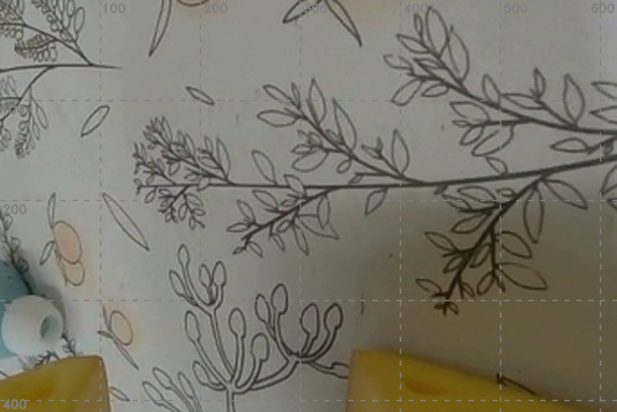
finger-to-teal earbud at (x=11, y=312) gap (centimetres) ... 6.7
